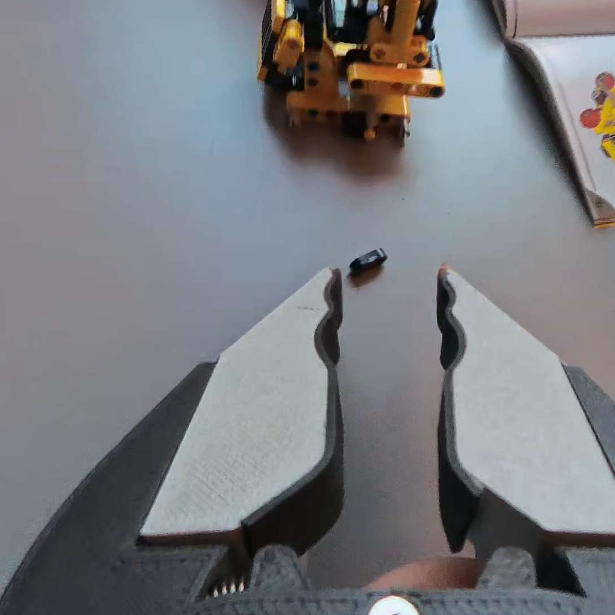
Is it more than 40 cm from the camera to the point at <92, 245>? no
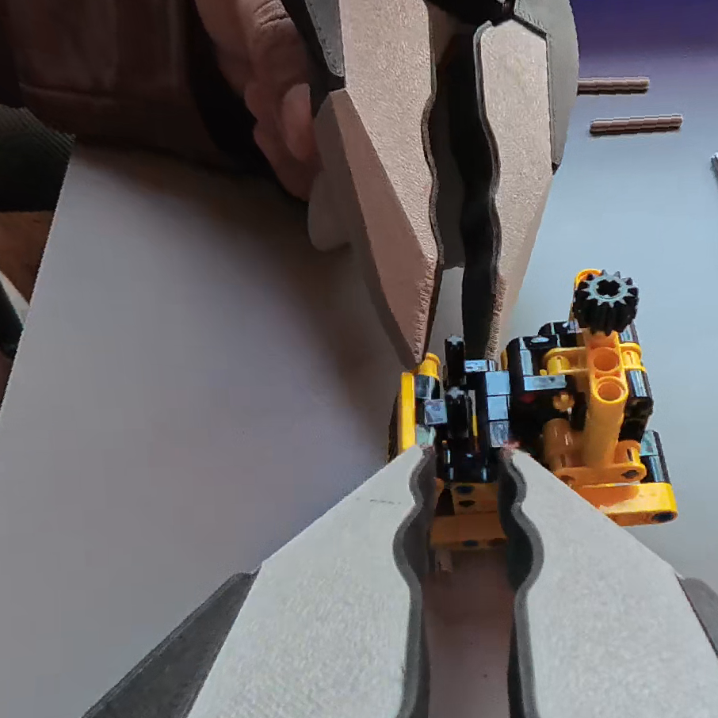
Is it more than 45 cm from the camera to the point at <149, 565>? no
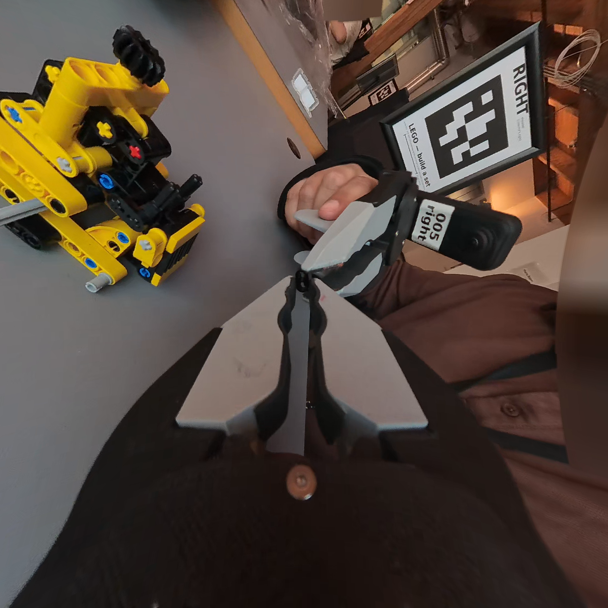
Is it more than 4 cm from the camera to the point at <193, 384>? yes
